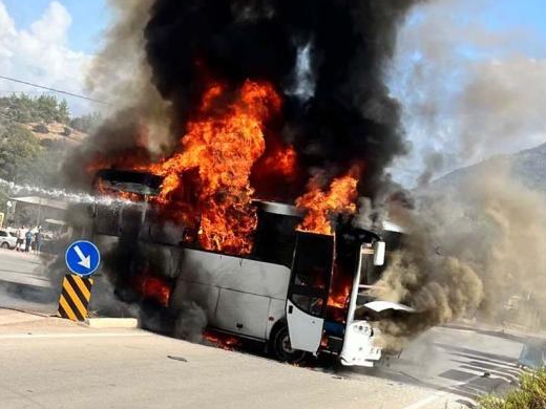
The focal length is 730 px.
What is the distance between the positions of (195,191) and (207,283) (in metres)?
2.05

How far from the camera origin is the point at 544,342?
65.8ft

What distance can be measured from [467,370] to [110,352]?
1253cm

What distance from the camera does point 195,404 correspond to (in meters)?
8.65

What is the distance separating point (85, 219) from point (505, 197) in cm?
1146

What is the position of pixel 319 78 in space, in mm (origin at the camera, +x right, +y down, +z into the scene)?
(1177, -3194, 18413)

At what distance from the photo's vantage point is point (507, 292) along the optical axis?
59.0 feet

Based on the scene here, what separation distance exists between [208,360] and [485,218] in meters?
9.52

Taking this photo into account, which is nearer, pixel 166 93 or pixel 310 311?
pixel 310 311

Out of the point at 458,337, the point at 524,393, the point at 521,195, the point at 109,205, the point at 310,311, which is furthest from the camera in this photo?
the point at 458,337

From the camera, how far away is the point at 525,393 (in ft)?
28.9

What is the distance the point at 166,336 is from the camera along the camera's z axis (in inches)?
588

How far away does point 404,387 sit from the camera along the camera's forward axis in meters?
14.3

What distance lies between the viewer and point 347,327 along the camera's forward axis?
1358cm

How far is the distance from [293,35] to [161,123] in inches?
175

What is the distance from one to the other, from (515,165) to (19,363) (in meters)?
17.1

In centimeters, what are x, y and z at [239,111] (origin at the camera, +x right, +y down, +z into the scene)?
(-78, -219, 1716)

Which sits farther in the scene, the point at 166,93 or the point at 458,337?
the point at 458,337

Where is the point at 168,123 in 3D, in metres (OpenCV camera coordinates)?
(-2.83, -2.20, 19.60)

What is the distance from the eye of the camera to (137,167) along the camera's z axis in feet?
60.3

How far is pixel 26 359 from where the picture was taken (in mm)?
9480

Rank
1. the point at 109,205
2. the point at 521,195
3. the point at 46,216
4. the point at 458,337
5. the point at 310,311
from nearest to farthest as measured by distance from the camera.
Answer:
the point at 310,311 → the point at 109,205 → the point at 521,195 → the point at 458,337 → the point at 46,216

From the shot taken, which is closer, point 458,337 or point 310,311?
point 310,311
